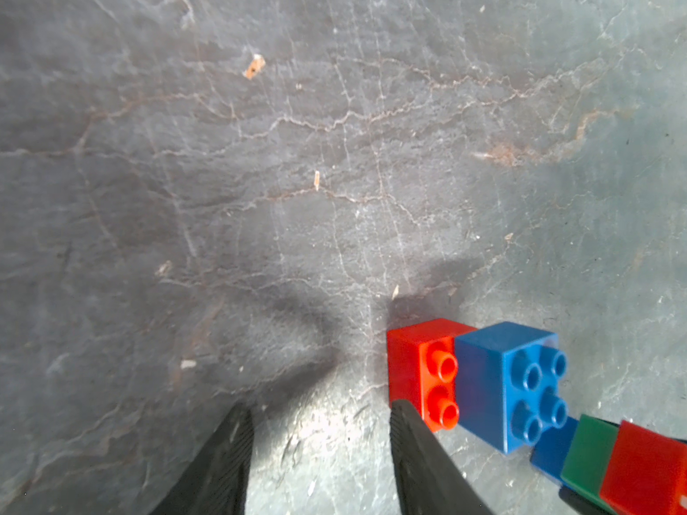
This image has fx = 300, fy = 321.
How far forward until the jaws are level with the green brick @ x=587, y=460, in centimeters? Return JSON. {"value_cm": 1.7}
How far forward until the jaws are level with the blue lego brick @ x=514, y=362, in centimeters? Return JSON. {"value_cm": 1.1}
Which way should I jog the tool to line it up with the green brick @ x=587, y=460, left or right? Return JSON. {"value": "right"}
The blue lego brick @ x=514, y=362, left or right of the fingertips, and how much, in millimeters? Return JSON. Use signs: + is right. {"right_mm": 66}
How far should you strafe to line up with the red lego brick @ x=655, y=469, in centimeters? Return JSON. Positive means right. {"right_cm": 13.2}
